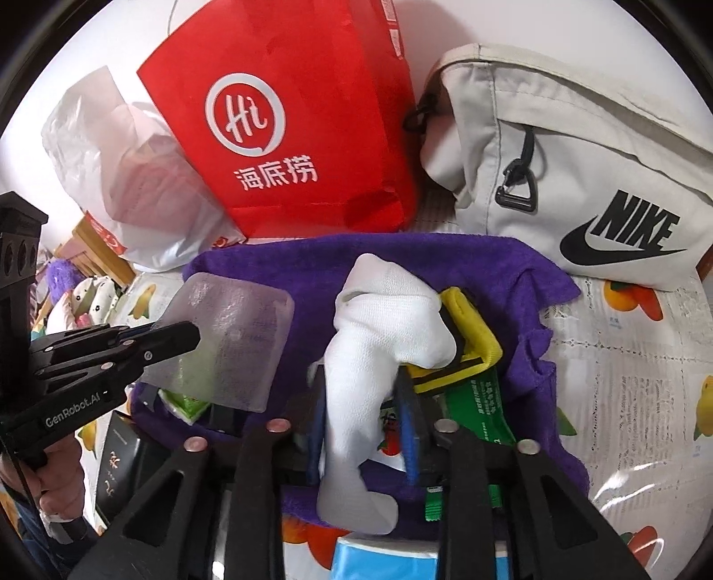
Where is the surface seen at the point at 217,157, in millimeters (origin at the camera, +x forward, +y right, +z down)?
(222, -147, -149)

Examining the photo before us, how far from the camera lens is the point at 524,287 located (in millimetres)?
168

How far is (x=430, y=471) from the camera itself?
64 mm

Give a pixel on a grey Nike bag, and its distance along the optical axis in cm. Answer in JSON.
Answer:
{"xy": [579, 170], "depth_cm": 12.6}

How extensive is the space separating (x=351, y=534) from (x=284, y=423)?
86 mm

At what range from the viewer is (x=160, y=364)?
0.153 m

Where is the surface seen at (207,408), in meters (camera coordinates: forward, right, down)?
(0.196, -0.132, 0.089)

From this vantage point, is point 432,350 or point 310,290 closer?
point 432,350

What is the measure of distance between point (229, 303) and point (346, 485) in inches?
6.28

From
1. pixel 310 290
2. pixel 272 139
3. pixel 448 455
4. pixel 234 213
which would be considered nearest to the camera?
pixel 448 455

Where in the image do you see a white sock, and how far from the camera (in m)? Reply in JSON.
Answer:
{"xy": [379, 339], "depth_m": 0.108}

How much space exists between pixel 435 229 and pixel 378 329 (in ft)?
0.623

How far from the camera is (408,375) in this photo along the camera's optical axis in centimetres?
10.8

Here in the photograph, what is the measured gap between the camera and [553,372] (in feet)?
0.435

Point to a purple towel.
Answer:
[393, 255]

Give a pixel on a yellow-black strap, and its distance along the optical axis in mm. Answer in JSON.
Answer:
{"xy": [468, 339], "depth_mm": 147}

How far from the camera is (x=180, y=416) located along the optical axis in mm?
186

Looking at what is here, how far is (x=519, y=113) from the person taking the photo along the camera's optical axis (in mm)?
128

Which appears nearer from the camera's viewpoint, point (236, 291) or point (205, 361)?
point (205, 361)

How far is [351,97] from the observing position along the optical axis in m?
0.151

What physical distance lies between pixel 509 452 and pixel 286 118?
242 millimetres
